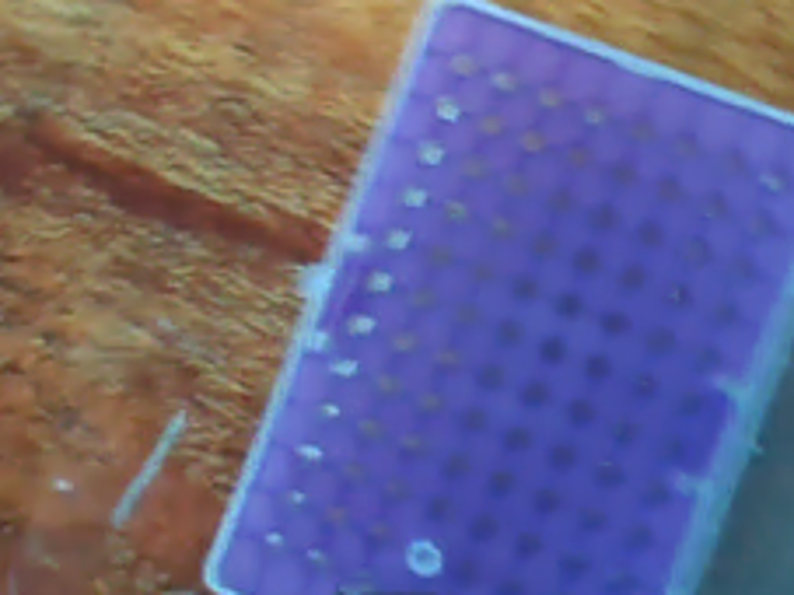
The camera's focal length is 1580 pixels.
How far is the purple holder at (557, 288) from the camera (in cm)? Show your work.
Real size ≈ 8.7 cm
Edges: (310, 281), (748, 449)
Size in the image = sqrt((748 - 310)^2 + (449 - 281)^2) = 469 px
Distance from the camera = focal length * real size / size in the image = 1580 * 8.7 / 469 = 29.3 cm
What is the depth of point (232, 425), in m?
0.35
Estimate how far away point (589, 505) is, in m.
0.29
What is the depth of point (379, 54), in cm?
34.5
